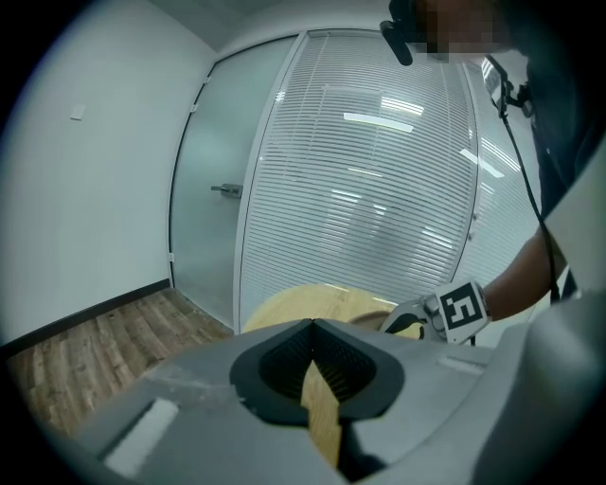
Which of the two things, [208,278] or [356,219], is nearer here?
[356,219]

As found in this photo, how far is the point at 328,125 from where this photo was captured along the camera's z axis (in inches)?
21.61

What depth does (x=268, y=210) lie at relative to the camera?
0.683 metres

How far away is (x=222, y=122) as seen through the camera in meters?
0.686

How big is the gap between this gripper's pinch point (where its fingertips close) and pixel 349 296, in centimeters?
44.5

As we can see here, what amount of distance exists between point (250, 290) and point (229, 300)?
10.40 inches

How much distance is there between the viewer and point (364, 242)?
594 millimetres

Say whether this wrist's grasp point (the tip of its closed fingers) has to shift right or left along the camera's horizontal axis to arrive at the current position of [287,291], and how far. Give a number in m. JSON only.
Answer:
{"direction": "left", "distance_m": 0.069}

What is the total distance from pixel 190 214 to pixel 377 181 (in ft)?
3.920

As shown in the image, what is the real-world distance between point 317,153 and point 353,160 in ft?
0.539

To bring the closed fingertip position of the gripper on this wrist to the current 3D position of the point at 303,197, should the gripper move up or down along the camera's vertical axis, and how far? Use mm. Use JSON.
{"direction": "up", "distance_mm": 266}

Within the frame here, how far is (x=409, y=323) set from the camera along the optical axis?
0.220 metres

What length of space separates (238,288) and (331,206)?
713mm

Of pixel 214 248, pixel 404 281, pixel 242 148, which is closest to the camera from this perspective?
pixel 404 281

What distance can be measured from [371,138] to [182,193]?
1.302 m

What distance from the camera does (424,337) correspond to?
0.162 m

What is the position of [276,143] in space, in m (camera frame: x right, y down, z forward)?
(-0.150, -0.502, 0.619)

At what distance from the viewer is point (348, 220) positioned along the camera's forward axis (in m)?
0.598

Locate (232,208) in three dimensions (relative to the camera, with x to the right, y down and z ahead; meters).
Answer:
(-0.424, -0.203, 0.757)

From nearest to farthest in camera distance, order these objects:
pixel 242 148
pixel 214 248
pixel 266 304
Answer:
pixel 266 304 < pixel 242 148 < pixel 214 248

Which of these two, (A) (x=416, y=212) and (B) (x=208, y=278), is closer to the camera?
(A) (x=416, y=212)

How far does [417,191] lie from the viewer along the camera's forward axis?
501 mm

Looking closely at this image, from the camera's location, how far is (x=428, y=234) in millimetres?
511

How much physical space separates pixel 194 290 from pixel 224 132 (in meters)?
1.234

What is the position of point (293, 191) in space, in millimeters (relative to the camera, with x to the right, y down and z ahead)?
(-61, -243, 640)

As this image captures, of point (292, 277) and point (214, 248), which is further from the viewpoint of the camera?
point (214, 248)

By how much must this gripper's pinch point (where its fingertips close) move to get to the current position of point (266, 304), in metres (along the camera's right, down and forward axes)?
(-0.115, 0.111, 0.252)
